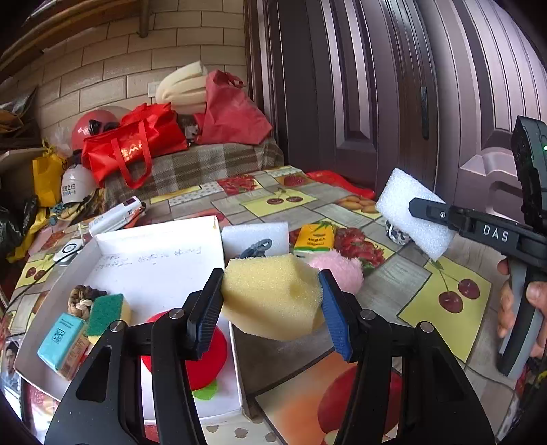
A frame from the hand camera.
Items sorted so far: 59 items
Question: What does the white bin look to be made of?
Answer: Probably plastic

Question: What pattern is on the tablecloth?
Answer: It has a patchwork of squares with pictures of fruit.

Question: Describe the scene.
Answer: A gripper's dark jaws reach over a table covered with a fruit-patterned cloth, with a pale, rounded item near their tips. A white bin of small goods sits on the left, and more items and bags are piled behind it. On the right, another gripper holds something white, in front of a dark panelled surface.

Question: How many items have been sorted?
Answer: So far, 59 items have been sorted.

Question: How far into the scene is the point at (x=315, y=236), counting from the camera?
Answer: ~28.4 centimetres

